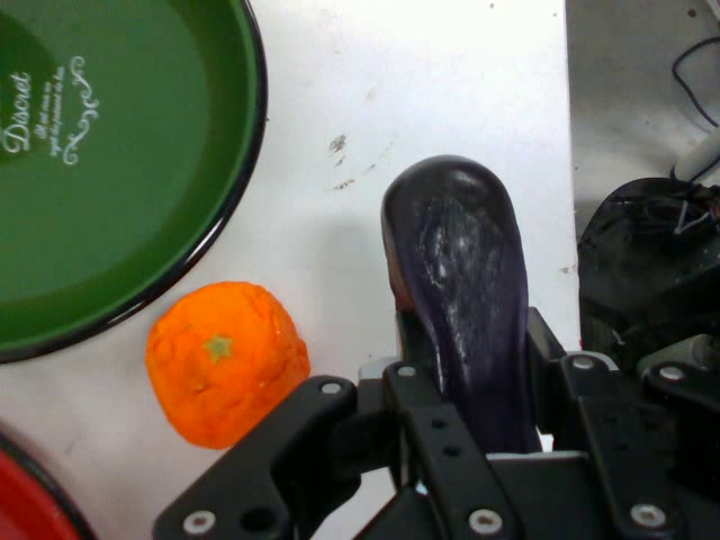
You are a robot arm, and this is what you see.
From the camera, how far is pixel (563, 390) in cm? ~14.6 centimeters
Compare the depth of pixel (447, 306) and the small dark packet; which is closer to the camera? This image doesn't seem to have a small dark packet in it.
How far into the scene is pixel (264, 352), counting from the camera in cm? ~23.9 centimeters
